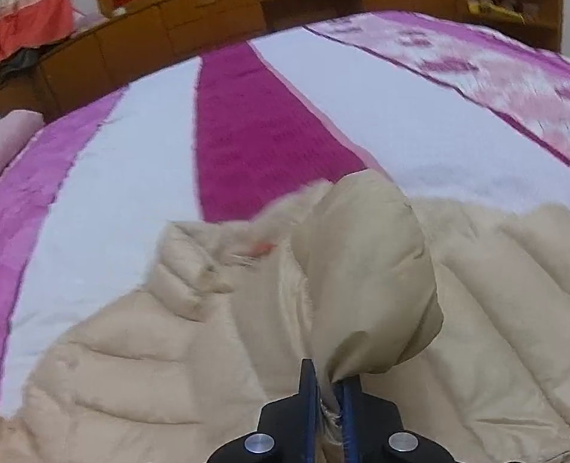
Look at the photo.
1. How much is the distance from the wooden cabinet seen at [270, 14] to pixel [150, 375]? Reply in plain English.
Between the wooden cabinet seen at [270, 14] and pixel [150, 375], the distance is 2132mm.
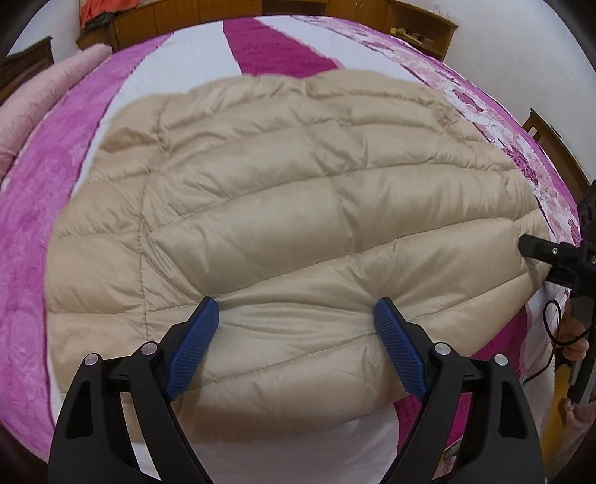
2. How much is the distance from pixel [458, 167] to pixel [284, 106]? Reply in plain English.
Between pixel [458, 167] and pixel [284, 106], the distance is 137mm.
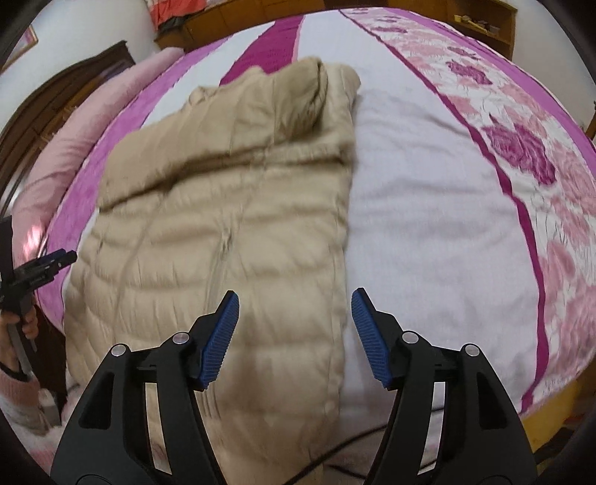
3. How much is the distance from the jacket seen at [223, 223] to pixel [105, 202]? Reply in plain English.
Between the jacket seen at [223, 223] and pixel [105, 202], the distance is 291mm.
